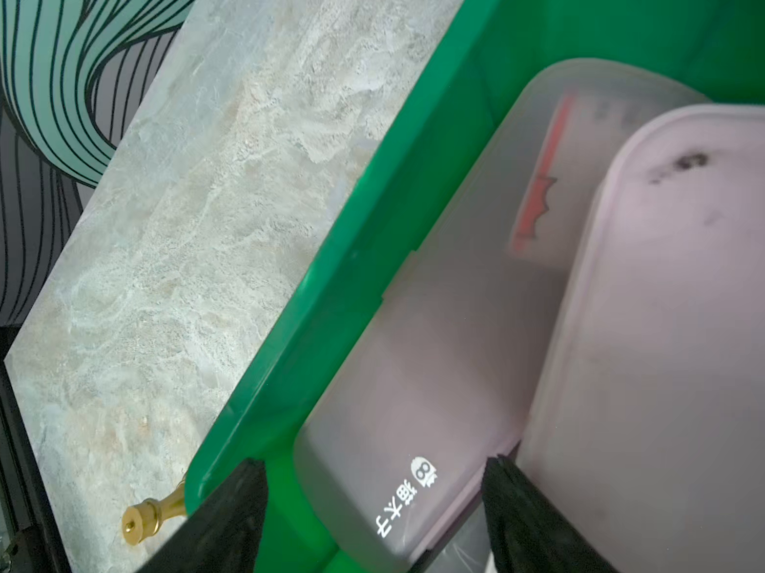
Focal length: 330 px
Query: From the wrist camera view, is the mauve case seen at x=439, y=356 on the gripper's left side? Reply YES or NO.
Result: NO
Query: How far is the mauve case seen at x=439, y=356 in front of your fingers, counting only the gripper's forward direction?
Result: 5.0 centimeters
